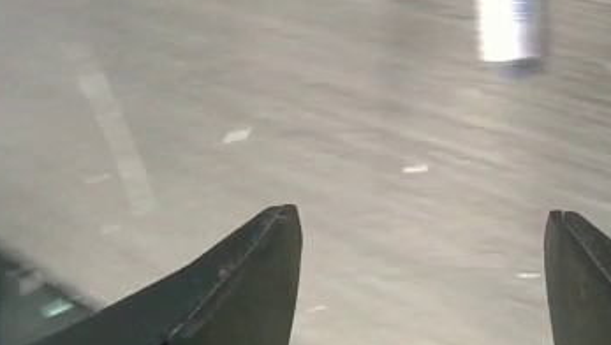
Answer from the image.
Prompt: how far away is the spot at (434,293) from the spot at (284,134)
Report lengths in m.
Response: 0.077 m

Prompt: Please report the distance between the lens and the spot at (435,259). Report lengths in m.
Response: 0.248 m

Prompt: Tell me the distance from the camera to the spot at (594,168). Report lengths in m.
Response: 0.204 m

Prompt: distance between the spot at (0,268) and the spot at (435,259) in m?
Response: 0.269 m

